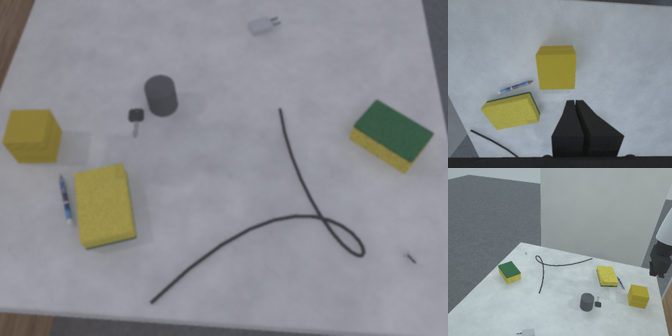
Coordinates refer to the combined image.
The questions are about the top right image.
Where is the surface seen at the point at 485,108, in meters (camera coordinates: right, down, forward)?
(-0.163, 0.054, 0.261)

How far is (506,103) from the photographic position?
10.07 inches

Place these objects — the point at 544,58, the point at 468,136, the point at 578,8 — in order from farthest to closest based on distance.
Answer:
1. the point at 468,136
2. the point at 578,8
3. the point at 544,58

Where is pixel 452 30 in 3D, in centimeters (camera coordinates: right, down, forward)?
(-18.7, -9.3, 20.9)

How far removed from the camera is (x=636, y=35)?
8.48 inches

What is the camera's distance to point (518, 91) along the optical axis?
0.896 ft

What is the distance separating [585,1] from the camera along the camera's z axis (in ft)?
0.623

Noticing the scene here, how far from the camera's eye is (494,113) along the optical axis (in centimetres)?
26.8

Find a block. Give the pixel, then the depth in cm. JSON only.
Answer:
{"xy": [556, 67], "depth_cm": 18.1}

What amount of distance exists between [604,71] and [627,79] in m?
0.056

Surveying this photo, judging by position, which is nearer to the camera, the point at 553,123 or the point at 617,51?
the point at 617,51

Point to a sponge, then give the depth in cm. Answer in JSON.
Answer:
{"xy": [511, 111], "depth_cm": 26.5}

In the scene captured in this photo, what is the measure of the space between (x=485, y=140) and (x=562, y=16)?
1.306 feet

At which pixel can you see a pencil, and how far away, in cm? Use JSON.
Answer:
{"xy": [514, 87], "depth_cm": 25.8}

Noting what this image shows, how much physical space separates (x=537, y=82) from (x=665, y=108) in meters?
0.326

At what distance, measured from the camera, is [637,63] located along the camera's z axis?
24.1cm

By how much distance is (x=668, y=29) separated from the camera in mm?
210

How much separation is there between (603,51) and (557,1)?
118mm

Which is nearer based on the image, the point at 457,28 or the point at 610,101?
the point at 457,28

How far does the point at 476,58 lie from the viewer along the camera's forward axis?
233 mm
